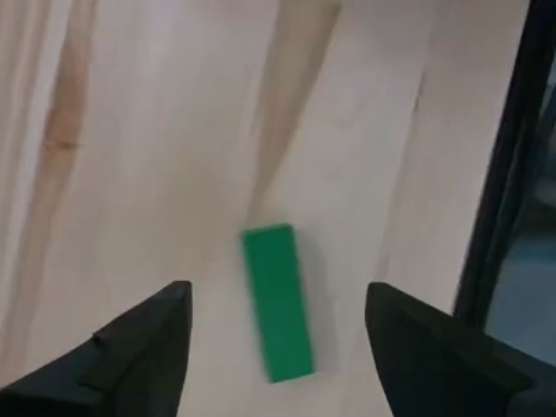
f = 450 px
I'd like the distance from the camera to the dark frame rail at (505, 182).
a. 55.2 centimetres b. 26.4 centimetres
b
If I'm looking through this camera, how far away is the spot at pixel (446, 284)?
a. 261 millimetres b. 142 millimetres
a
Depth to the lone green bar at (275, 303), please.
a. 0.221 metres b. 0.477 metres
a
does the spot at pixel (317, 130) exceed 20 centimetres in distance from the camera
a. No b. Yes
b
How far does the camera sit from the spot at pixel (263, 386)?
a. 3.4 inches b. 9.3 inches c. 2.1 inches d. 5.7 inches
b
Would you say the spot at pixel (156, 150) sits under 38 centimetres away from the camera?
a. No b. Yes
b
